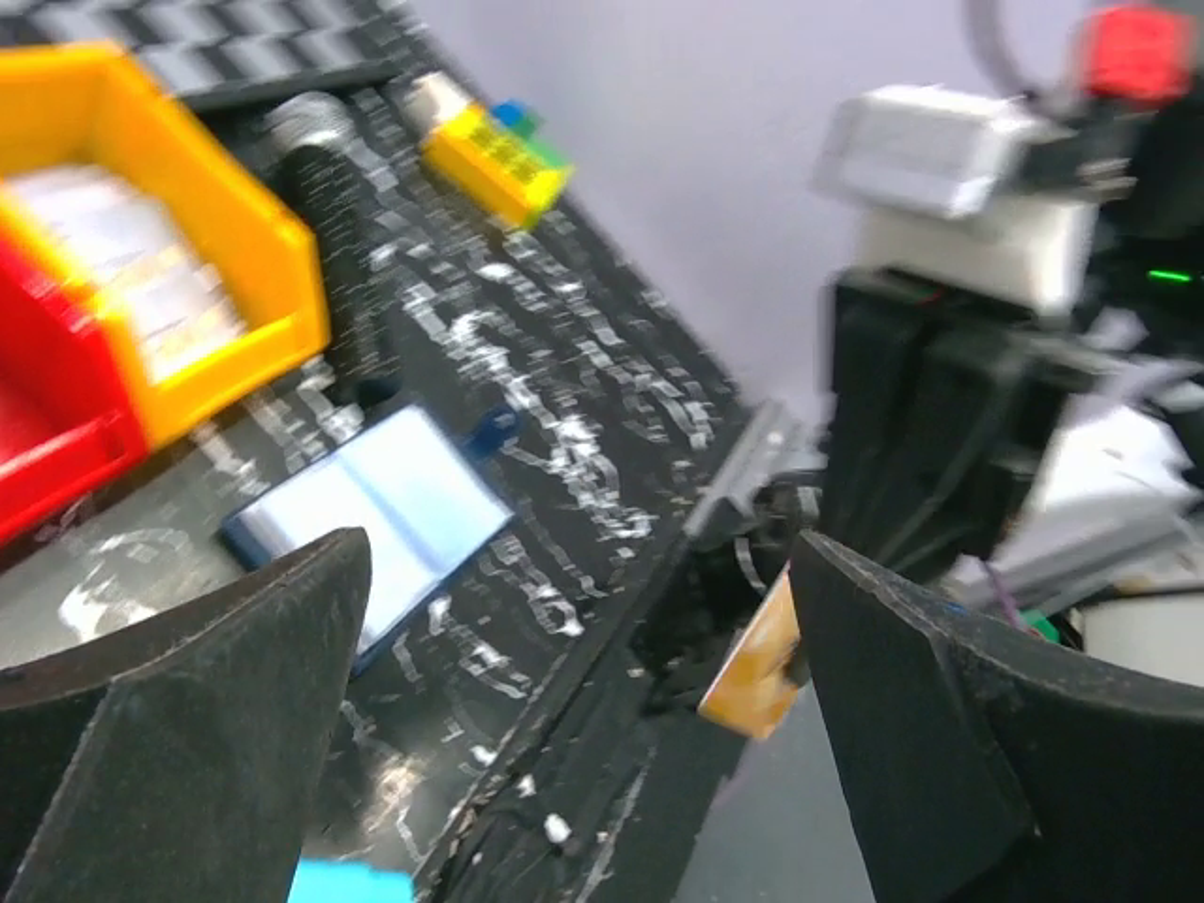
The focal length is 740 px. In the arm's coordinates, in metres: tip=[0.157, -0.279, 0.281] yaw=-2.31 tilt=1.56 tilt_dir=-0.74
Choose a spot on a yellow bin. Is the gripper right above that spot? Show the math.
Yellow bin: pixel (78, 102)
Spot straight below the gripper: (211, 810)
Offset right in the image ~ -0.181 m
Offset up in the image ~ 0.299 m
Image right, in the arm's axes = (cos(yaw), sin(yaw)) = (cos(-2.31), sin(-2.31)) = (-0.674, -0.739)
Image up, in the arm's axes = (-sin(yaw), cos(yaw)) = (0.739, -0.674)
Move = offset right * image right + offset up * image up = -0.181 * (-0.674, -0.739) + 0.299 * (0.739, -0.674) = (0.343, -0.068) m
Goal = tip + move = (0.157, -0.279) + (0.343, -0.068) = (0.500, -0.347) m
Length of the move = sqrt(0.343**2 + (-0.068)**2) = 0.350 m
Lined up (within 0.02 m)? 0.350 >= 0.02, so no
